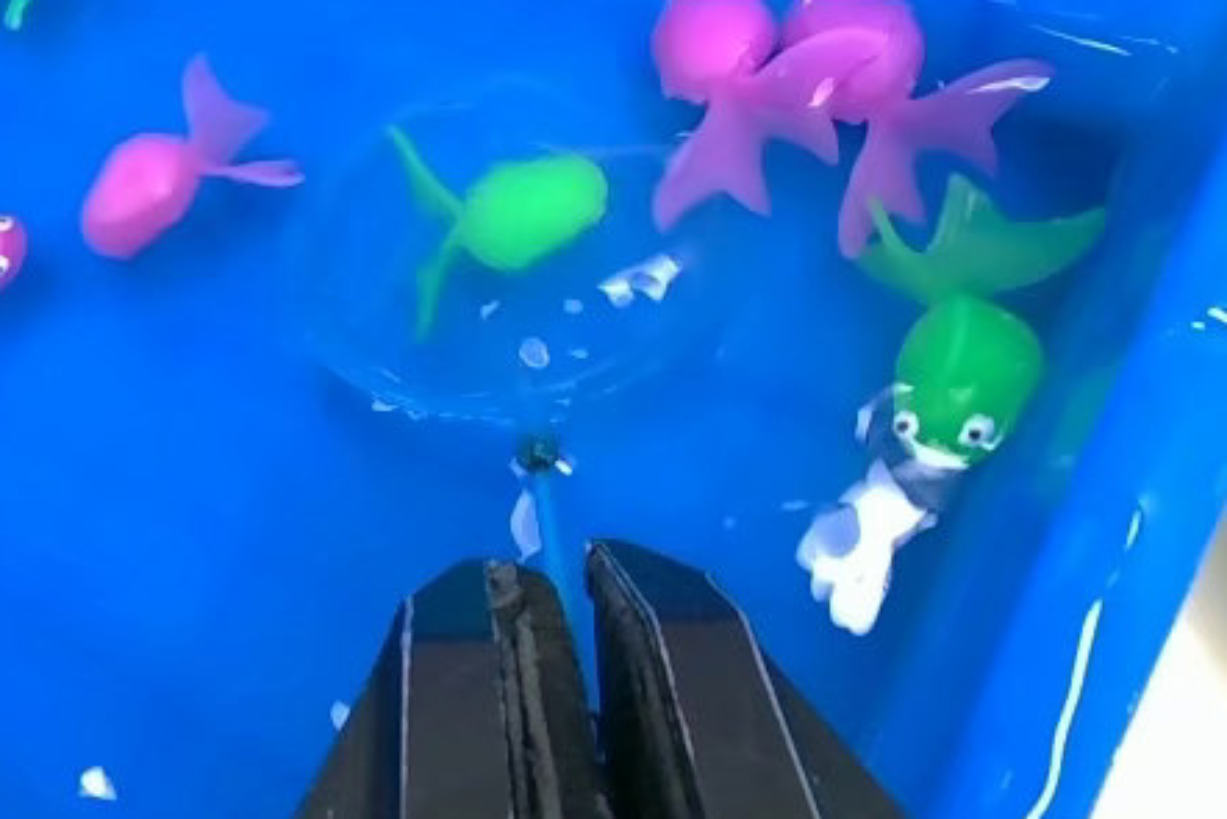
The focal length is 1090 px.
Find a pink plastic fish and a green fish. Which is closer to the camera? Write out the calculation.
Pink plastic fish: pixel (145, 187), depth ≈ 18.3 cm
Green fish: pixel (523, 209), depth ≈ 16.2 cm
Comparison: 16.2 < 18.3
Closer: green fish
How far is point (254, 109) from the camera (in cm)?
19.3
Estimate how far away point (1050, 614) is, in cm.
9.0
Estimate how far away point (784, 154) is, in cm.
16.3
